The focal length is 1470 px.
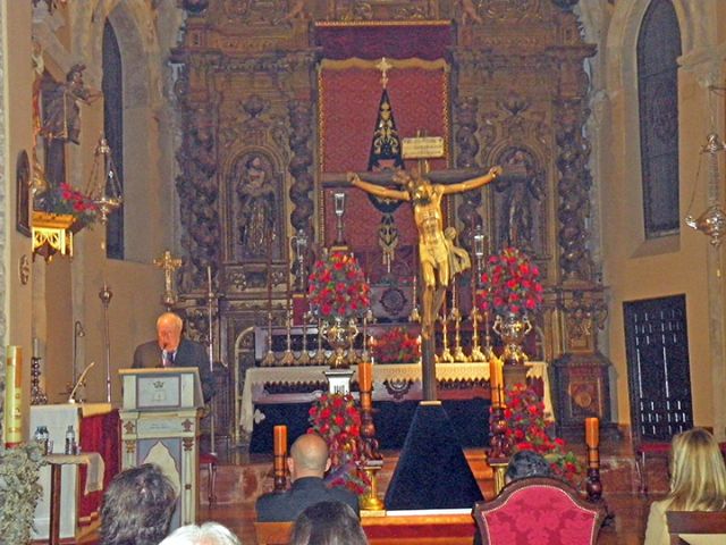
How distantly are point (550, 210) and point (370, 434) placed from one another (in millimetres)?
8934

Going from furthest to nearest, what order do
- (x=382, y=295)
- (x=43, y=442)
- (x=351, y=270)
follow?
1. (x=382, y=295)
2. (x=351, y=270)
3. (x=43, y=442)

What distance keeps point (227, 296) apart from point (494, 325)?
427 centimetres

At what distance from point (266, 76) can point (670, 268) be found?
6.05 metres

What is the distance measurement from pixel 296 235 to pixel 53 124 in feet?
19.5

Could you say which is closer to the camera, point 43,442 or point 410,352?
point 43,442

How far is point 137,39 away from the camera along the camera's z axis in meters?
19.5

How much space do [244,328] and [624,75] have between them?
6.16 metres

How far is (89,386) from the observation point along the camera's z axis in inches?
667

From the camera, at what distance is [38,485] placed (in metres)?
8.98

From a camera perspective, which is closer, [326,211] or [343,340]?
[343,340]

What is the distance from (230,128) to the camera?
2000 centimetres

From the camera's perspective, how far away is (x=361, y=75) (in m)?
20.2

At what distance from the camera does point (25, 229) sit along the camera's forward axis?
11.1 metres

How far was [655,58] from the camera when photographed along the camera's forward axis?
19.4 m

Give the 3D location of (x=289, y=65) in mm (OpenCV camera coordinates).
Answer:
(-996, -2818, 19953)

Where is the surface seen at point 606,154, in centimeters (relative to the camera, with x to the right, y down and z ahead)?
(336, -162, 2023)

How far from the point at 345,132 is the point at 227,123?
162 centimetres

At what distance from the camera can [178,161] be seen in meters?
20.1

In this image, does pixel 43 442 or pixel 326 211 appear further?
pixel 326 211

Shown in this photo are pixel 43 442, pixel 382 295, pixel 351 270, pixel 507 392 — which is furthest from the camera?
pixel 382 295

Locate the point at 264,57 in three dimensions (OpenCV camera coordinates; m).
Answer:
(-1.34, -2.93, 19.98)

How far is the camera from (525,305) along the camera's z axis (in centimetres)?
1560
